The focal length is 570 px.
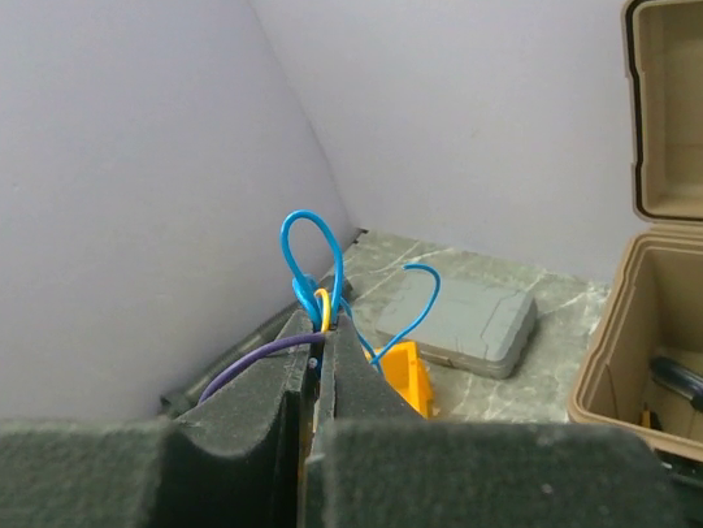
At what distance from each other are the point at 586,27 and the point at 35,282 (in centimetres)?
68.7

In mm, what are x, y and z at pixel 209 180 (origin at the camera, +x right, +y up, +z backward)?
(-211, 125, -835)

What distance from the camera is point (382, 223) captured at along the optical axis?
1012mm

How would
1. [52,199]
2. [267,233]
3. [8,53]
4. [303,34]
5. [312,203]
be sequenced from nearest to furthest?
[8,53] < [52,199] < [303,34] < [267,233] < [312,203]

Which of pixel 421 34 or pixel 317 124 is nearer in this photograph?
pixel 421 34

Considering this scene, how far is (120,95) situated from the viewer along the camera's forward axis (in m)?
0.71

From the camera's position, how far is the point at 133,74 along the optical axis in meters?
0.72

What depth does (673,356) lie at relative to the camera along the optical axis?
635mm

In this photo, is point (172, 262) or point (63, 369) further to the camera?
point (172, 262)

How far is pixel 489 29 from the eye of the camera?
2.030ft

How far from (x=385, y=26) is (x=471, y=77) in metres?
0.13

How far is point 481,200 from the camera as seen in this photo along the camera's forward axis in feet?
2.67

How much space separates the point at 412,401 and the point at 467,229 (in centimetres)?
32.9

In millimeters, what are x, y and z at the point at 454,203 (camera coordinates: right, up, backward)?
(155, 92, -857)

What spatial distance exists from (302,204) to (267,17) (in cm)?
30.6

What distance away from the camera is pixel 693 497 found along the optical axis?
419 mm

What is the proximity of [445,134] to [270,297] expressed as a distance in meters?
0.41

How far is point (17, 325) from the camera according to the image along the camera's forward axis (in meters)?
0.68

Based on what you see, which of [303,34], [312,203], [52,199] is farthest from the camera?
[312,203]

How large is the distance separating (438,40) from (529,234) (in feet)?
0.97

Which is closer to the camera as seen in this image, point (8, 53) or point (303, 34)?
point (8, 53)

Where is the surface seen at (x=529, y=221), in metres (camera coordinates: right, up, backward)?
(0.246, 0.059, -0.782)

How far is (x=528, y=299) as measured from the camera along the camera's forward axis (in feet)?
2.41
